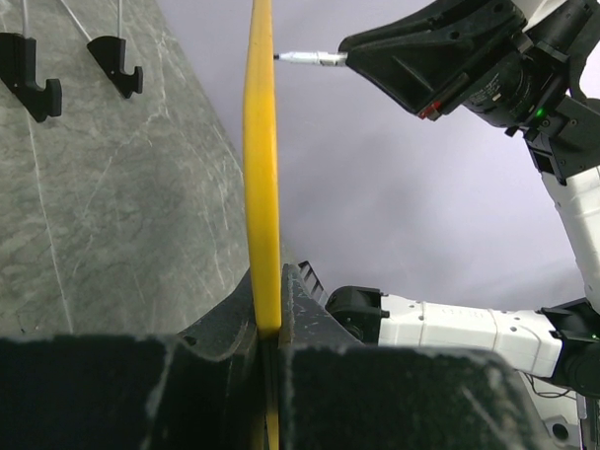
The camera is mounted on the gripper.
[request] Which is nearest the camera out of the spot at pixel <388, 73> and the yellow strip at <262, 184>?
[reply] The yellow strip at <262, 184>
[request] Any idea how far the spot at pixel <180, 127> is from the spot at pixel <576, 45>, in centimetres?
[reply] 47.2 cm
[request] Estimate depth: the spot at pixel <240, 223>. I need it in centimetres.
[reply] 59.9 cm
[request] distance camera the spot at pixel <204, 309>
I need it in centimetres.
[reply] 42.3 cm
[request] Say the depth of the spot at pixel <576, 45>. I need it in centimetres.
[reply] 33.4 cm
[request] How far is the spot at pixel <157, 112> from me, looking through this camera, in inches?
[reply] 20.5 in
